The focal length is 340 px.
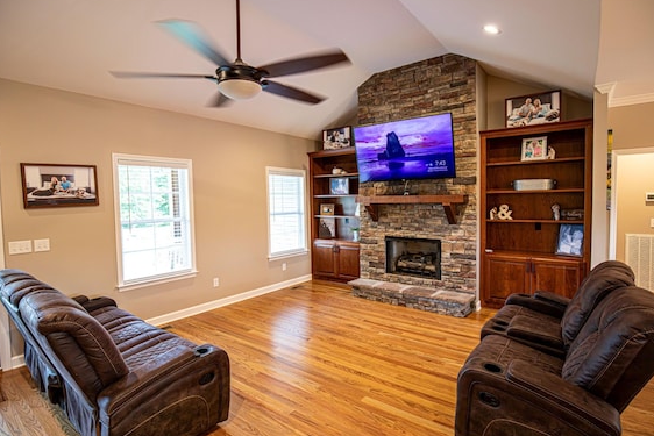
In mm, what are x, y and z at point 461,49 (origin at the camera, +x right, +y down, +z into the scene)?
(1652, -2075, 4174)

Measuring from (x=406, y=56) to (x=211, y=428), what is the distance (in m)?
4.75

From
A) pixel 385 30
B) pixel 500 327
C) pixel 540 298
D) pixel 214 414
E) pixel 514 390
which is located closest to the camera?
pixel 514 390

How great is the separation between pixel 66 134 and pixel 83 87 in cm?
53

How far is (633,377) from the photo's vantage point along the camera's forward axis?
174 centimetres

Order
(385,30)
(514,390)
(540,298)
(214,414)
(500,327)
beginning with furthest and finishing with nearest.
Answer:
1. (385,30)
2. (540,298)
3. (500,327)
4. (214,414)
5. (514,390)

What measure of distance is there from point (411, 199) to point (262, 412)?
335 cm

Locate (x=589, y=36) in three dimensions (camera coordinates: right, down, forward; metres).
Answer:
(2.13, -1.47, 2.75)

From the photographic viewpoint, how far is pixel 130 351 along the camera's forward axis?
2.47 m

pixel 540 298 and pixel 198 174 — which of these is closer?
pixel 540 298

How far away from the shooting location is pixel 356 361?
11.0 ft

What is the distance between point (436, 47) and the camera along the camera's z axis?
4.41m

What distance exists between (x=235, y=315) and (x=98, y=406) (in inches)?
112

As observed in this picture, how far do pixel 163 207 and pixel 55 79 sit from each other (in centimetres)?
179

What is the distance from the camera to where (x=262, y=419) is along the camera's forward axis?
2523 mm

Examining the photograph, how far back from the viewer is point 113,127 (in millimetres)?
3998

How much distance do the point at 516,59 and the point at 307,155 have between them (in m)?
3.76

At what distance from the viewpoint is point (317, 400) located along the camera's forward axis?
273 cm

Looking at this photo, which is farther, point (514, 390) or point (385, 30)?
point (385, 30)

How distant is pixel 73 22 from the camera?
292cm

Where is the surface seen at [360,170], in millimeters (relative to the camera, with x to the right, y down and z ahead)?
(524, -755, 5382)

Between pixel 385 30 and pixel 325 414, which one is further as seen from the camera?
pixel 385 30

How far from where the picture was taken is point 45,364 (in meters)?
2.43
